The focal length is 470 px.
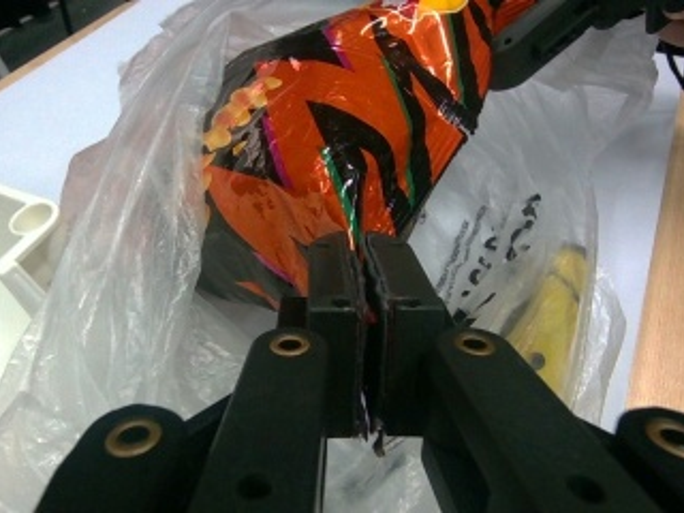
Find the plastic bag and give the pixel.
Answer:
[125, 278]

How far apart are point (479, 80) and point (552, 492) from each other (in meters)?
0.142

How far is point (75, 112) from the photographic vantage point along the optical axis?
367 millimetres

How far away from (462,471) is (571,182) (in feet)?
0.865

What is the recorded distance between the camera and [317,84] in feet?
0.442

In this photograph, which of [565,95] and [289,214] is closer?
[289,214]

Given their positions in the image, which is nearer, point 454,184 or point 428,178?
point 428,178

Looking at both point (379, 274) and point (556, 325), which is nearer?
point (379, 274)

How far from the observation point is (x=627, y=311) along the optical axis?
9.42 inches

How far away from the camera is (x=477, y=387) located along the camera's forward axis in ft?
0.212

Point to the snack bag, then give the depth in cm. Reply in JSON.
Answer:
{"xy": [340, 137], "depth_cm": 12.9}

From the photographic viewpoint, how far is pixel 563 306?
196mm

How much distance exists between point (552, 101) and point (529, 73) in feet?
0.447

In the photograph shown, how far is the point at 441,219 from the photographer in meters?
0.262

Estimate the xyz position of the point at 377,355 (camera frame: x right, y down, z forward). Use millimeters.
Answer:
(6, 18, 83)

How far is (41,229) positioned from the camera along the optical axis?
16.8 centimetres

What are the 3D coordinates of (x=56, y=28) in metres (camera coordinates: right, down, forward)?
(-1.179, -0.942, 1.831)

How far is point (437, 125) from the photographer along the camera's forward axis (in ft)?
0.490

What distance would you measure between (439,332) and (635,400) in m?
0.182
